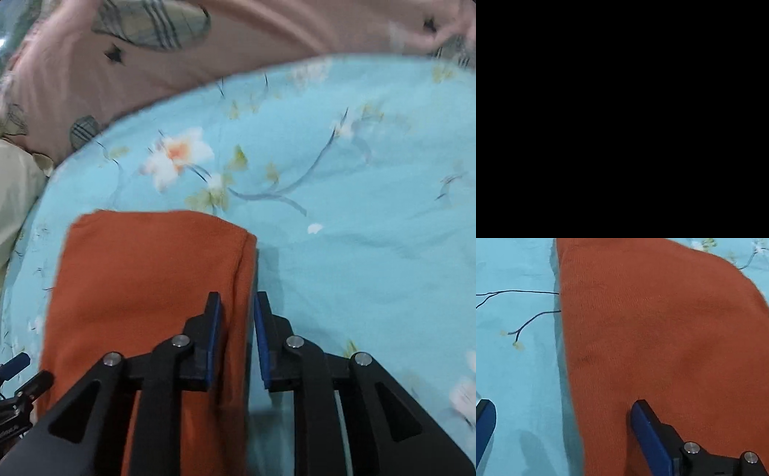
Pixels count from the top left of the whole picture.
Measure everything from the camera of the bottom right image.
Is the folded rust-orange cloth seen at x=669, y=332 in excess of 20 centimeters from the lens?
Nope
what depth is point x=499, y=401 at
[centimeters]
About 13.4 centimeters
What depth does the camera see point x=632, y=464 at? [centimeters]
About 11.2 centimeters
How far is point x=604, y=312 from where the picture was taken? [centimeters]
About 15.2 centimeters
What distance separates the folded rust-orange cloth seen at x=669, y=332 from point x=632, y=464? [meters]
About 0.092 meters
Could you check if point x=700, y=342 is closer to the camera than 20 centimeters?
Yep
